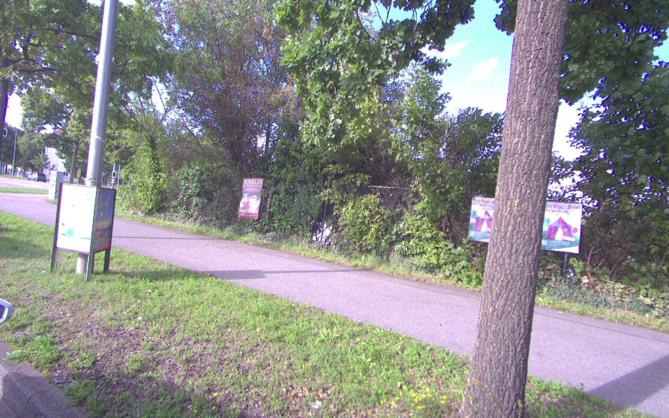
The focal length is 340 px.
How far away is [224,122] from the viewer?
394 inches

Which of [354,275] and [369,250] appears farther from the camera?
[369,250]

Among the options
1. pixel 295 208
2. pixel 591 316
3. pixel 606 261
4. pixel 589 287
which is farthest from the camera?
pixel 295 208

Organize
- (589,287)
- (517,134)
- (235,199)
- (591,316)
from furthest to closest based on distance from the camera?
(235,199), (589,287), (591,316), (517,134)

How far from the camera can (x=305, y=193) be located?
30.4ft

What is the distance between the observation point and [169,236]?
31.4 ft

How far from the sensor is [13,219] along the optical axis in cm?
943

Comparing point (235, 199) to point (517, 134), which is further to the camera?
point (235, 199)

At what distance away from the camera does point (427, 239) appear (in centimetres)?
721

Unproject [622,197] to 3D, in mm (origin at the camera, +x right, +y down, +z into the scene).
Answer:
(5166, -360, 6194)

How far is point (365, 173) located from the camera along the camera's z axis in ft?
30.8

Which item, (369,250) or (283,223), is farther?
(283,223)

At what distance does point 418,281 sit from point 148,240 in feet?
21.5

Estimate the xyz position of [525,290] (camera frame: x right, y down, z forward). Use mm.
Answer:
(3505, 1284, 6360)

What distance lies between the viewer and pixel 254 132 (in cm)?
1116

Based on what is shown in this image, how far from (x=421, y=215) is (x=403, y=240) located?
0.87 meters

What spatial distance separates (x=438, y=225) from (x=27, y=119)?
3179cm

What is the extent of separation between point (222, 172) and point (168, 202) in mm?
3008

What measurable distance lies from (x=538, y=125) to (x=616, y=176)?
710cm

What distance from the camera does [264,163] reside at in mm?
11364

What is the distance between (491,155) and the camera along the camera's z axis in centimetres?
720

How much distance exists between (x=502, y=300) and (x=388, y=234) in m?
2.76

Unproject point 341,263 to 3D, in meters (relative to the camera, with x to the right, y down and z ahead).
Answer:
(0.14, 1.01, 8.00)
